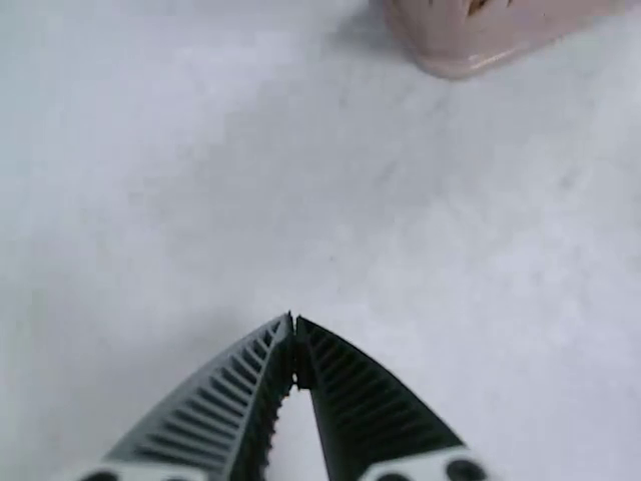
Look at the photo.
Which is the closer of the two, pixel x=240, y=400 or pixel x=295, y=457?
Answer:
pixel x=240, y=400
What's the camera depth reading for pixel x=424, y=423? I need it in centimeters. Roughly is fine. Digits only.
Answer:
9
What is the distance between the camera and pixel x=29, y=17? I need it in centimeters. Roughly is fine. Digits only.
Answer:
22
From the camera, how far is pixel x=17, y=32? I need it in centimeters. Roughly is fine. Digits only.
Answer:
21
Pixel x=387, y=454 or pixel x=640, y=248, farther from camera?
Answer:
pixel x=640, y=248
